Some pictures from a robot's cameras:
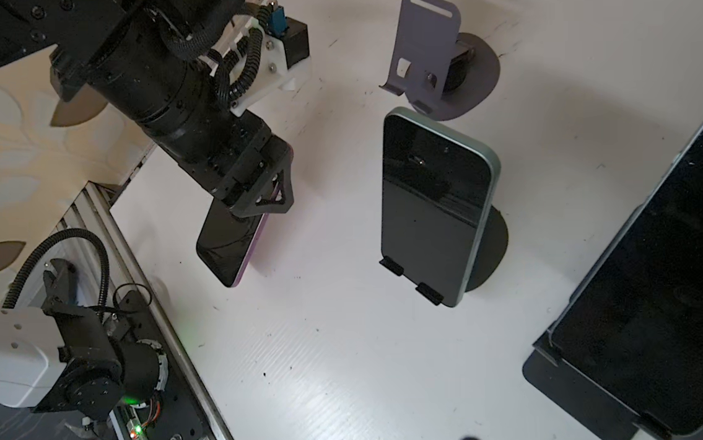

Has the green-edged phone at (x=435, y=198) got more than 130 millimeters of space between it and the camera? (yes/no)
yes
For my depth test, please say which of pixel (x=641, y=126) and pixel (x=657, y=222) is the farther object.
pixel (x=641, y=126)
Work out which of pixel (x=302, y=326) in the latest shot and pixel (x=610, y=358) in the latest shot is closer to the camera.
pixel (x=610, y=358) in the latest shot
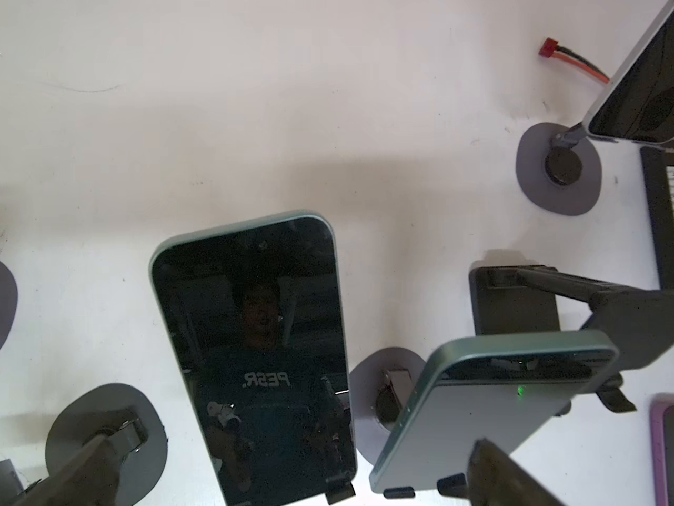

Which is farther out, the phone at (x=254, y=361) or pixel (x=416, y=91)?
pixel (x=416, y=91)
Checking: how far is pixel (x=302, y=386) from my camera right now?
approximately 159 millimeters
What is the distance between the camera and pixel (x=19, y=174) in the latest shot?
approximately 257 millimeters
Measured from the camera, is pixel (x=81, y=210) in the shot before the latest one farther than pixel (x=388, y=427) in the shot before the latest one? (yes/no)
yes
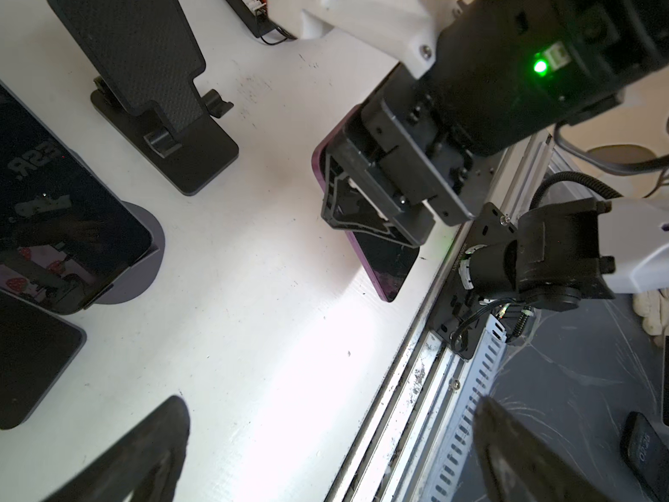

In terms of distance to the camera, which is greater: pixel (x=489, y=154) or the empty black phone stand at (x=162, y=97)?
the empty black phone stand at (x=162, y=97)
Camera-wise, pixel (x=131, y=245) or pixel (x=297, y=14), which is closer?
pixel (x=297, y=14)
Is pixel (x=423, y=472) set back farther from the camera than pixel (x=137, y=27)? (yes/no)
yes
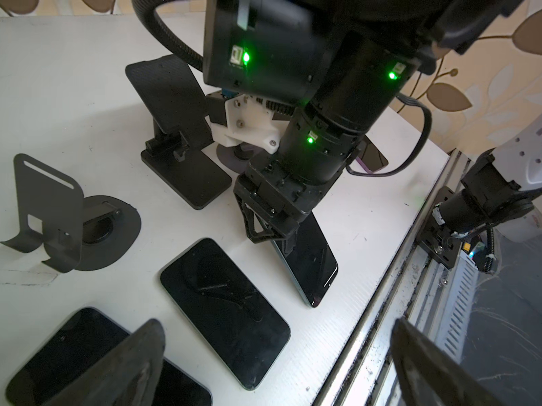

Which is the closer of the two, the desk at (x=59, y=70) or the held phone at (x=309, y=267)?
the held phone
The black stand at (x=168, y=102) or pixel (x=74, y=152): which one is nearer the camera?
the black stand at (x=168, y=102)
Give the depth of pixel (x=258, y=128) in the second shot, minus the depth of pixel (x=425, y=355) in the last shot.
235 millimeters
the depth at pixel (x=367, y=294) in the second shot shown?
approximately 299 millimeters
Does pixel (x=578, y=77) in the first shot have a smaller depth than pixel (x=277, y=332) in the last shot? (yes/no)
no
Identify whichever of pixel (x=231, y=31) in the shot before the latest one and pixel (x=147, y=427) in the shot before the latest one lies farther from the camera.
pixel (x=231, y=31) in the shot before the latest one
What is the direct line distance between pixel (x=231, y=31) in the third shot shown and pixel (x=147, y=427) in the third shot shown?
approximately 366 millimeters
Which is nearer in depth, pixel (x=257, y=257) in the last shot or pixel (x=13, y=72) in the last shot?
pixel (x=257, y=257) in the last shot
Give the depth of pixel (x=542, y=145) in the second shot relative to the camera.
approximately 357 millimeters
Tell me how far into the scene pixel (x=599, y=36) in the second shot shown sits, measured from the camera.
approximately 395 millimeters
